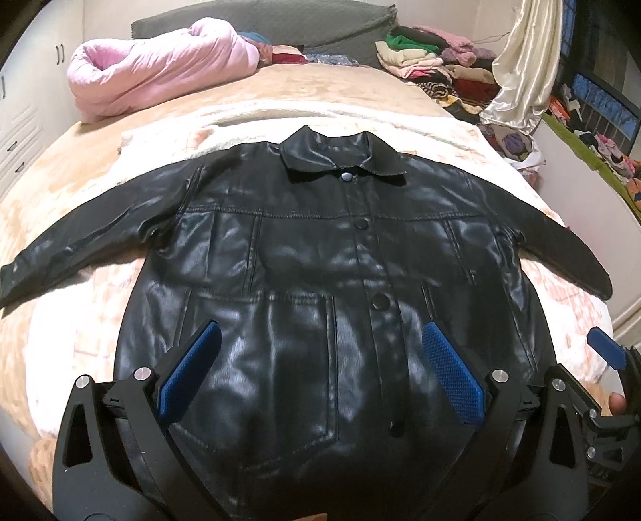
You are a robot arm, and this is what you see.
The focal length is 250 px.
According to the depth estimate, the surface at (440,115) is 0.728 m from the camera.
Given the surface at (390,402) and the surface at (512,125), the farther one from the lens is the surface at (512,125).
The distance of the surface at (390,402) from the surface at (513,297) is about 0.197 m.
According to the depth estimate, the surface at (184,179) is 0.283 m from the camera.
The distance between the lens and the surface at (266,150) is 0.357 m.
